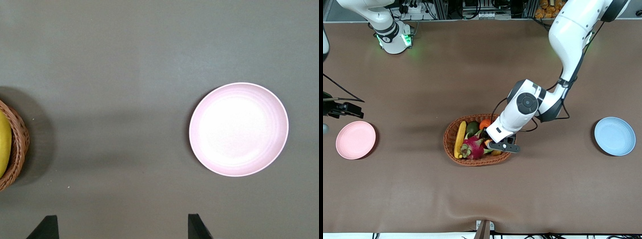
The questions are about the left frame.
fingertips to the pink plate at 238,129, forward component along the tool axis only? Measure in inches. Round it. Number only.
12
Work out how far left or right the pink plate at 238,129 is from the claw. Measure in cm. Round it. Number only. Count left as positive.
-23
